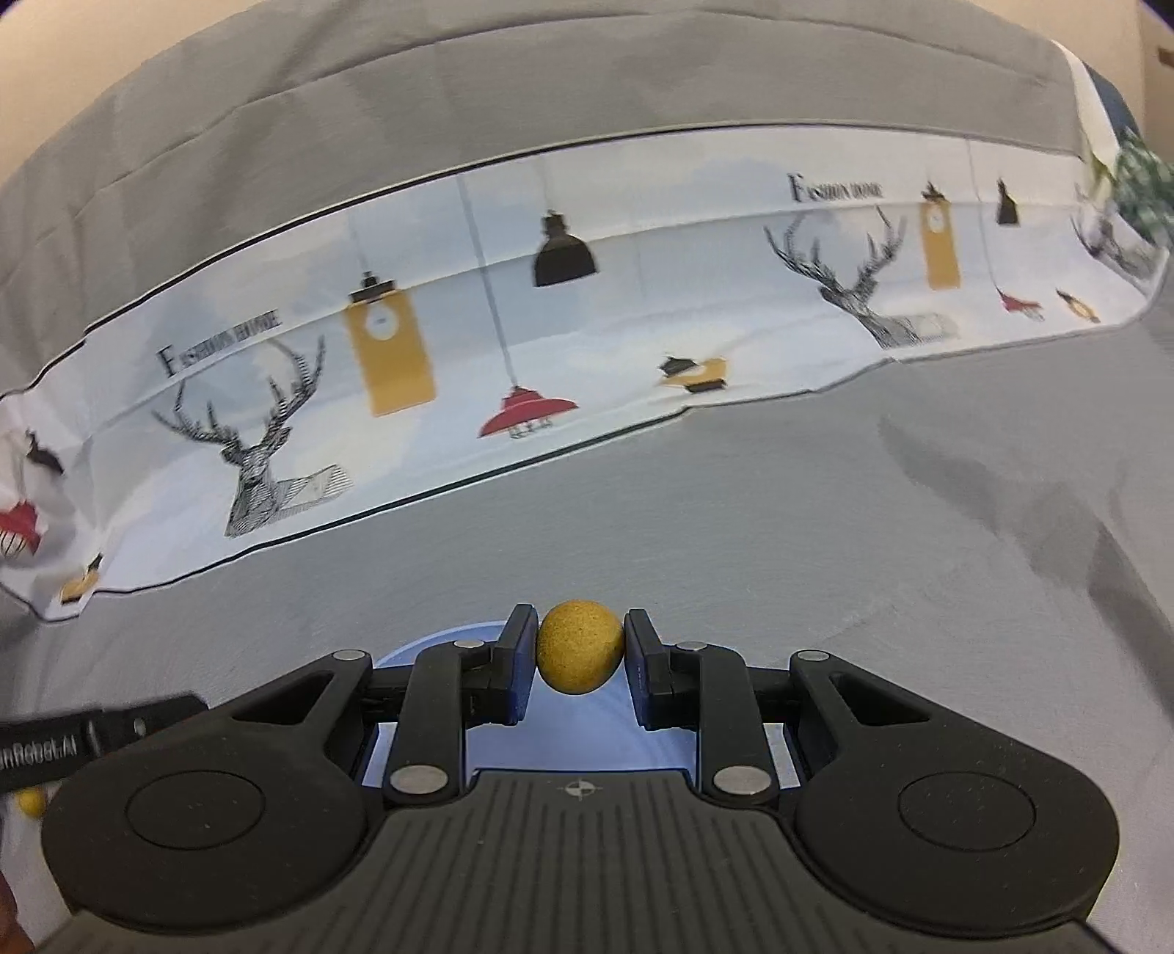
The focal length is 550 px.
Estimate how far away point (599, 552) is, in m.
0.33
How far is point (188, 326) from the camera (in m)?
0.39
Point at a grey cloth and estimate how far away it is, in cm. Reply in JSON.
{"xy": [295, 107], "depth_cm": 33.4}
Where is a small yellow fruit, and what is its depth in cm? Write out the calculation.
Position in the image: (580, 634)
Opposite edges: (580, 600), (580, 693)
Size in the image = 693 − 600 = 93 px
Physical size ≈ 2.3 cm
Depth = focal length × physical size / size in the image = 550 × 2.3 / 93 = 13.6 cm
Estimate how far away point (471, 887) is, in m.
0.04
